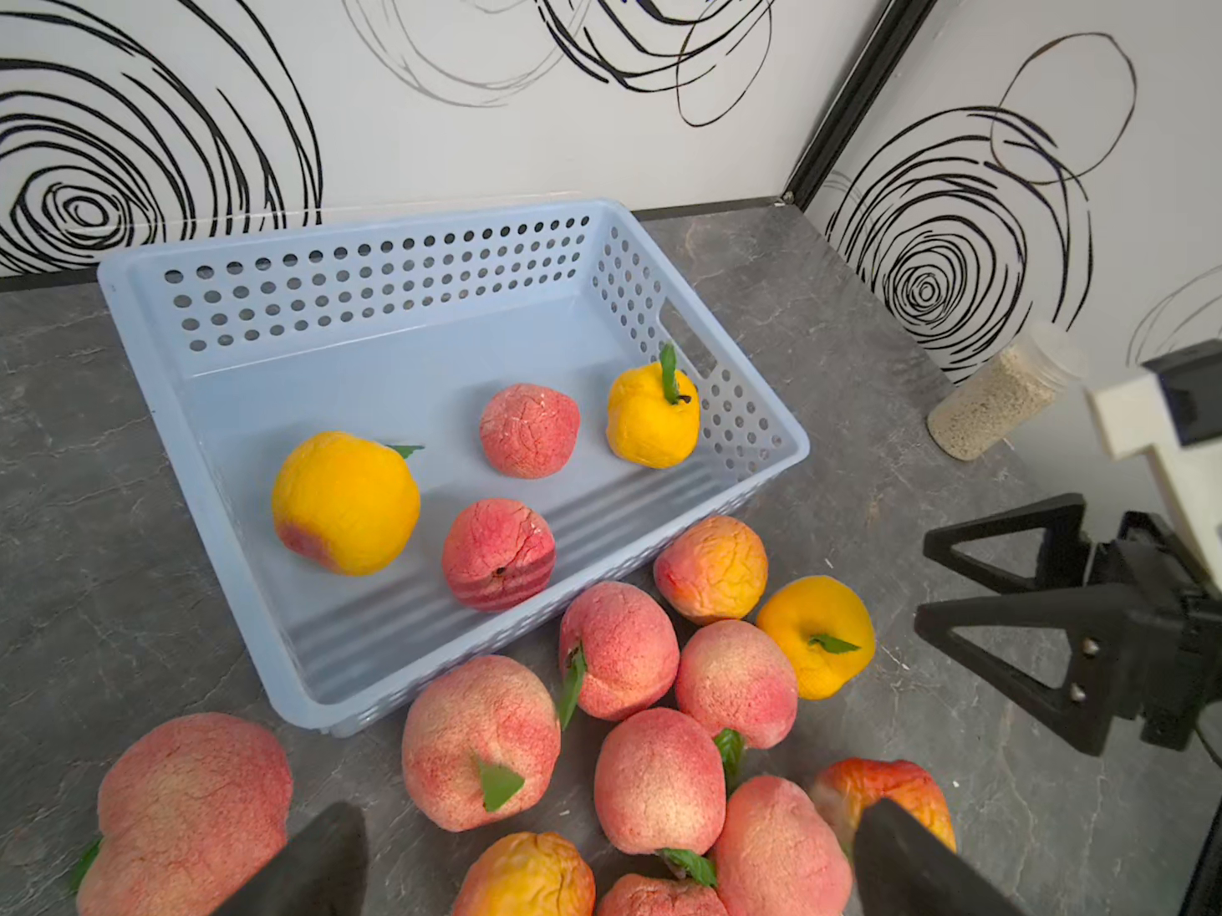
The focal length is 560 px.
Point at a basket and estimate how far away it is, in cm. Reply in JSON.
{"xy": [365, 328], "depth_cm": 39.9}
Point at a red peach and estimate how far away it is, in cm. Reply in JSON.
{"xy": [482, 715], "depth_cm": 24.8}
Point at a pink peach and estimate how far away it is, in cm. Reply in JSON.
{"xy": [660, 775], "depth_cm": 26.0}
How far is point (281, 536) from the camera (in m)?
0.287
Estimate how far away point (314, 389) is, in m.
0.371
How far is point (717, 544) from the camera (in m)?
0.343
